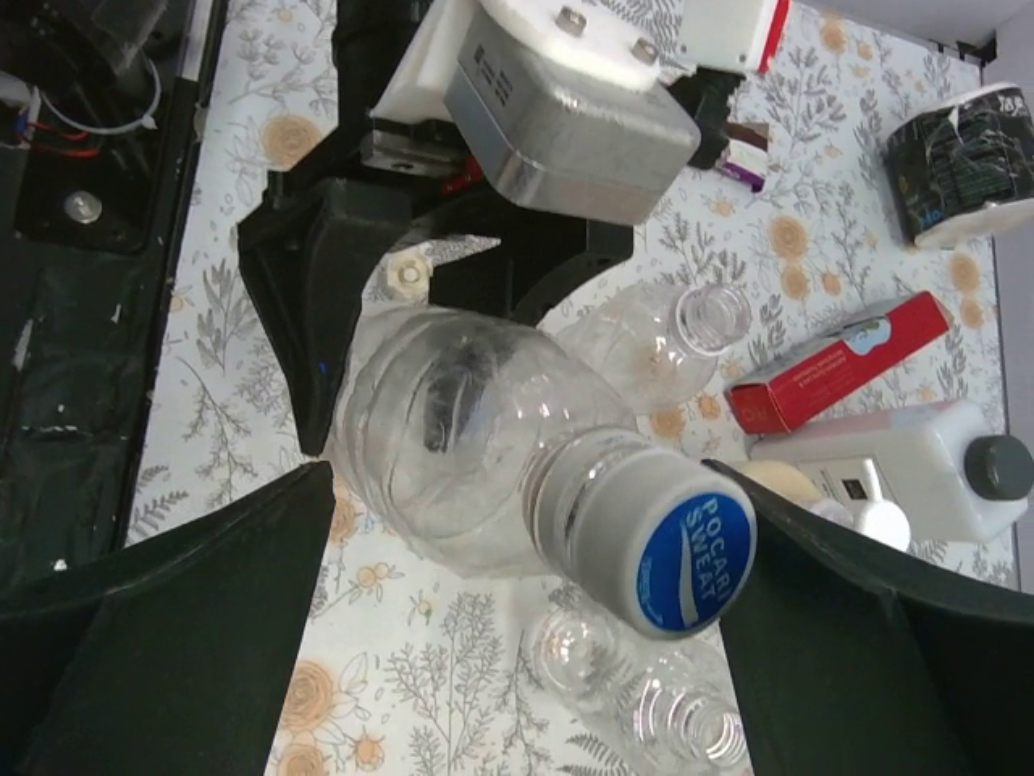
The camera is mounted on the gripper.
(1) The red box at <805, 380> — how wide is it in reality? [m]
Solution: 0.048m
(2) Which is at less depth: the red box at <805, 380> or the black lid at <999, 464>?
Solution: the black lid
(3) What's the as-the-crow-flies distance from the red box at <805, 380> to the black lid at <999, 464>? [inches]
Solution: 5.8in
